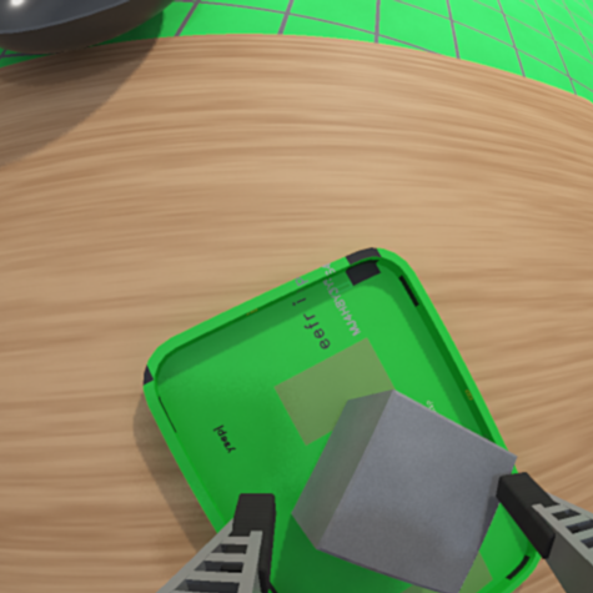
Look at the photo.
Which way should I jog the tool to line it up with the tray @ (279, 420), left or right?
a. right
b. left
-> b.
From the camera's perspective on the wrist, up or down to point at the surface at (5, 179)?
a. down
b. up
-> b.
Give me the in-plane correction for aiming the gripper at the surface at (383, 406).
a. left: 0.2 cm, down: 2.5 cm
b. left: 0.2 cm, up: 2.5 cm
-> b.
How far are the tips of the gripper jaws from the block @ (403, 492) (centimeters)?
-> 0.5 cm
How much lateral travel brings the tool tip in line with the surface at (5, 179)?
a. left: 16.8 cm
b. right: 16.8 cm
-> a.
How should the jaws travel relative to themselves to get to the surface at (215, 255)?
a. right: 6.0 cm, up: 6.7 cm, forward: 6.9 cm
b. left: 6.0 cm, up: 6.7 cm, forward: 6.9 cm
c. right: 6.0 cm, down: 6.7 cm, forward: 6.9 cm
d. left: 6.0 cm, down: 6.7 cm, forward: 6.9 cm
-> b.
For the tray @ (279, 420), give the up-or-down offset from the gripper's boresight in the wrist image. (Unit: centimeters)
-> Up: 0.6 cm
